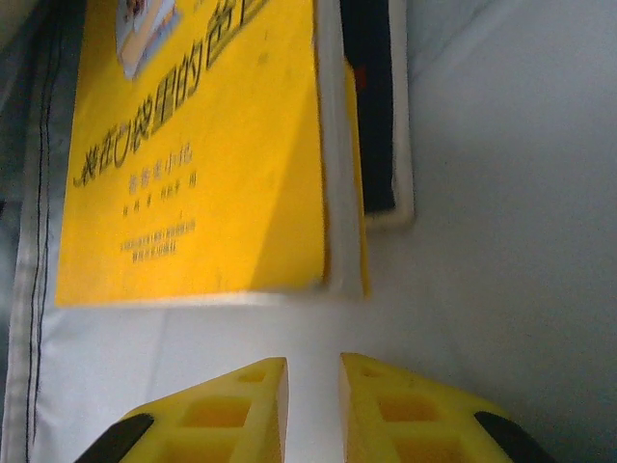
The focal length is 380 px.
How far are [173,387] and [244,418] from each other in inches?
3.50

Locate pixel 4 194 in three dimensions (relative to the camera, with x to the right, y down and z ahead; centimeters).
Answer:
(-16.7, -2.1, 20.3)

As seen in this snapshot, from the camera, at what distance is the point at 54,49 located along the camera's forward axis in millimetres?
227

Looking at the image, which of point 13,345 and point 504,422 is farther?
point 13,345

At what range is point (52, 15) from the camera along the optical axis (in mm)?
228

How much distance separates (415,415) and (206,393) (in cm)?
4.0

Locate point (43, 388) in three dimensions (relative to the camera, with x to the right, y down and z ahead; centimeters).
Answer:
(-12.9, 7.6, 18.1)

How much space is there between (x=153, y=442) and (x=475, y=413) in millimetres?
53

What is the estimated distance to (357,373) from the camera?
0.261 ft

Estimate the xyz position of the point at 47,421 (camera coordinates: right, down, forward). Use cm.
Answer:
(-12.3, 8.9, 17.5)

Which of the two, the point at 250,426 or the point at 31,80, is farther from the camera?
the point at 31,80

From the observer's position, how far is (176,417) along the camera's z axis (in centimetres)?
6.4

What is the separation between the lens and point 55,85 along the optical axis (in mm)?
224

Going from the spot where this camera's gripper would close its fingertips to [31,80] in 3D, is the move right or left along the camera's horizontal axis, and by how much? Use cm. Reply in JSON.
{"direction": "left", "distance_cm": 16.8}

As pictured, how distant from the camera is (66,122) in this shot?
0.218 metres

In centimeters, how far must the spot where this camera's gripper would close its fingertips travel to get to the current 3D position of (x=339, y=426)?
1.7

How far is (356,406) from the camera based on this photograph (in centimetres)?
6.7

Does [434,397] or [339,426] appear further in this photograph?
[339,426]

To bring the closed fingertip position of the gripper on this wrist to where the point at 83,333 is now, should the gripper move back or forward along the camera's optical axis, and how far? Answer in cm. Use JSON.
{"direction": "forward", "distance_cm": 8.8}

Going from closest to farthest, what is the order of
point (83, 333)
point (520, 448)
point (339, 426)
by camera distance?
1. point (520, 448)
2. point (339, 426)
3. point (83, 333)

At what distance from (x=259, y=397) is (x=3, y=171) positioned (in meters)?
0.218

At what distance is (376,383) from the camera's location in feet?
0.246

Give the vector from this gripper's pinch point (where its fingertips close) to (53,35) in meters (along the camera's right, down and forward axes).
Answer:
(-0.158, -0.156, 0.135)

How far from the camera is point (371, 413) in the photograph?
6.4 centimetres

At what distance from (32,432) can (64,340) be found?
4.2cm

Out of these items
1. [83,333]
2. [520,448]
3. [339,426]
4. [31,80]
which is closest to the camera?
[520,448]

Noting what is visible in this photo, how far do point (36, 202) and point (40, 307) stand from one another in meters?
0.059
